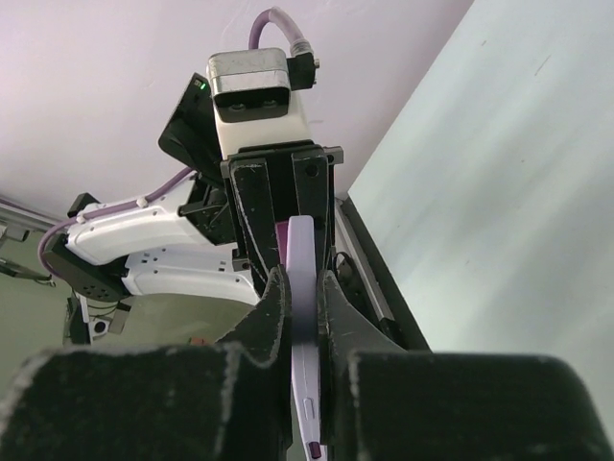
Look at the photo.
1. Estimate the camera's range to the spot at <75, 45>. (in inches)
The spot at <75, 45> lies at roughly 23.6in from the camera.
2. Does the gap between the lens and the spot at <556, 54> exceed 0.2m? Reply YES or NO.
YES.
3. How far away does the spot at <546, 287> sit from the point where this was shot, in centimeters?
In this image, the depth of the spot at <546, 287> is roughly 32.7cm.
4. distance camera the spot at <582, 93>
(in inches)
The spot at <582, 93> is at a depth of 14.4in.
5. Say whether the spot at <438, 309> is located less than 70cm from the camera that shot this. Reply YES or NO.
YES.
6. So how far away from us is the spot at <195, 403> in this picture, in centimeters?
Along the camera's viewing axis, the spot at <195, 403> is 3.1cm out.
